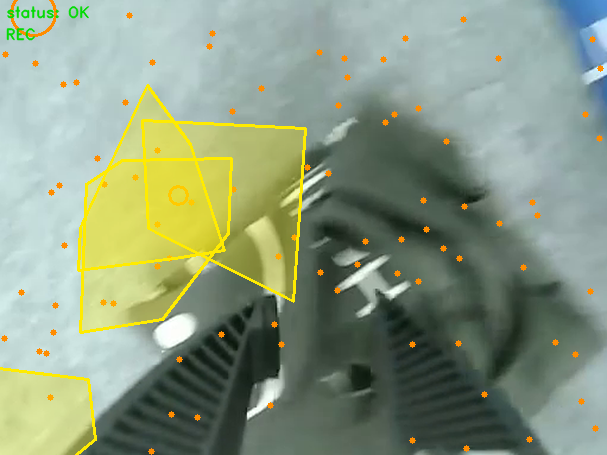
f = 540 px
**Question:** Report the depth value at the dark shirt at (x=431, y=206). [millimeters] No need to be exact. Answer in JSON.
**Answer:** {"estimate_mm": 220}

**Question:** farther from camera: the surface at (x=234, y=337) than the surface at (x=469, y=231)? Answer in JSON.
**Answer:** {"estimate": false}

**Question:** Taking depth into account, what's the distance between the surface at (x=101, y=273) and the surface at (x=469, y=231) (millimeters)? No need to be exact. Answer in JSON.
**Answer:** {"estimate_mm": 167}

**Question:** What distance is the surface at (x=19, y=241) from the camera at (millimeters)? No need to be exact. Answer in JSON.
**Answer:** {"estimate_mm": 260}

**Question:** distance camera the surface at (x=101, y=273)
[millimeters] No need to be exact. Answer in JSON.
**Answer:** {"estimate_mm": 252}

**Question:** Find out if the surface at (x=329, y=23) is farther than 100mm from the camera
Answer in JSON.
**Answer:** {"estimate": true}

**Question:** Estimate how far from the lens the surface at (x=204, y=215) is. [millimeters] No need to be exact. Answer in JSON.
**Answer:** {"estimate_mm": 248}

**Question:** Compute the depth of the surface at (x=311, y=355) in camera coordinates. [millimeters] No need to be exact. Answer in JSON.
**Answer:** {"estimate_mm": 219}

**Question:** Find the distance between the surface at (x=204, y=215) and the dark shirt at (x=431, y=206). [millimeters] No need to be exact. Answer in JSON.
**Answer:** {"estimate_mm": 103}

